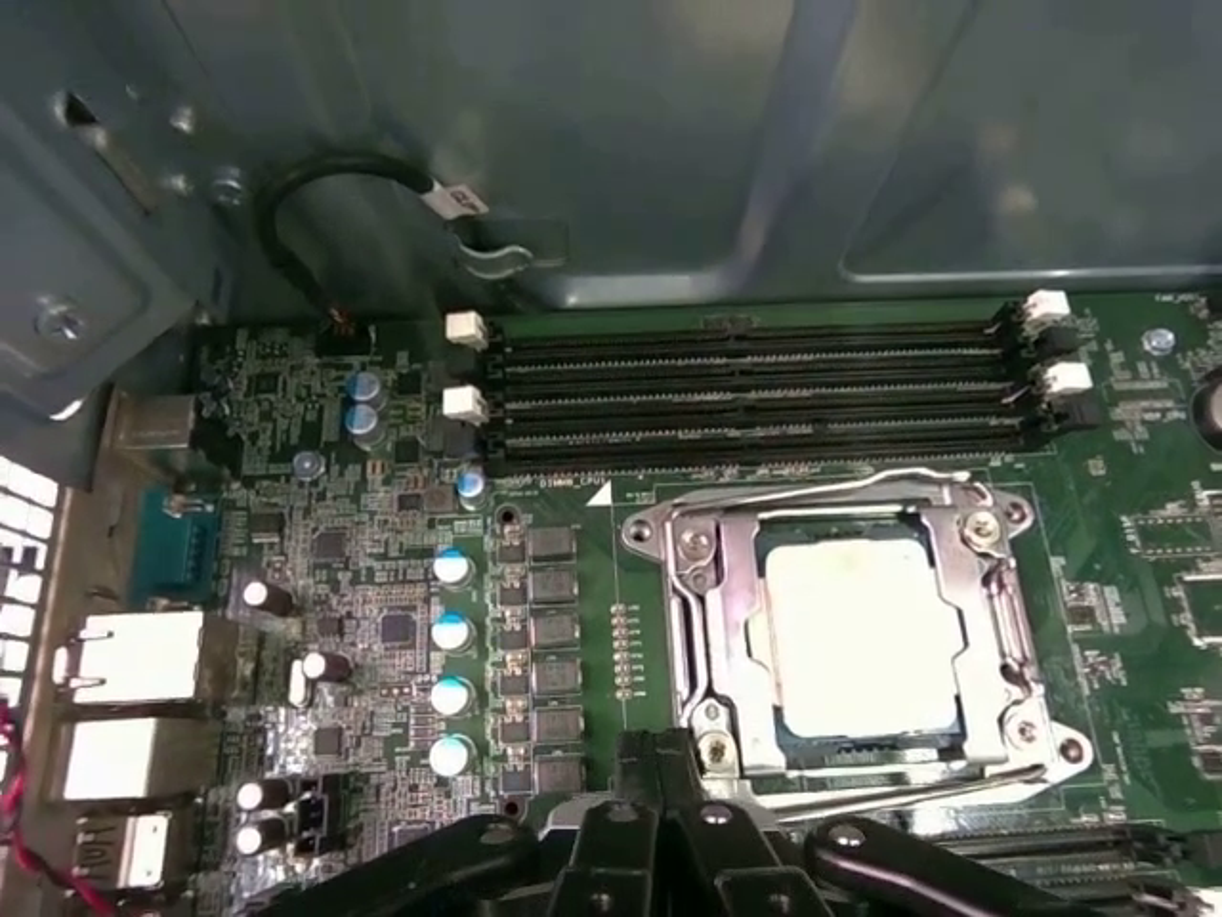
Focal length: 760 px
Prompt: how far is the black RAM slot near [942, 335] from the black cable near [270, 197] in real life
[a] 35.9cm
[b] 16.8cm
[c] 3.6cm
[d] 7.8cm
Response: b

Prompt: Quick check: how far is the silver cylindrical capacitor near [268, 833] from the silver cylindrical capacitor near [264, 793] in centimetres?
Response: 0.8cm

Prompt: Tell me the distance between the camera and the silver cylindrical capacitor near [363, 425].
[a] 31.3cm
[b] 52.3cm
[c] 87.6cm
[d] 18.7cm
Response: d

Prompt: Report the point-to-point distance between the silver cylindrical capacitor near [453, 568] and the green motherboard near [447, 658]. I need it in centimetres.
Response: 2.1cm

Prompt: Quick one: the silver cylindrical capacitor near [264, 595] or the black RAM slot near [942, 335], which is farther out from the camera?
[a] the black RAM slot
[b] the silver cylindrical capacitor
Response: a

